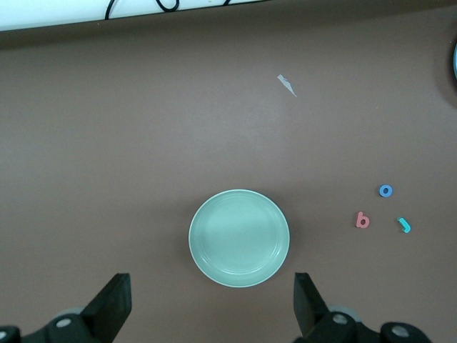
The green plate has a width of 198 mm.
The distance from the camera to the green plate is 562 mm.
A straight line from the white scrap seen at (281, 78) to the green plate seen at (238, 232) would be 319 mm long.
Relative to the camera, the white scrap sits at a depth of 543 mm.
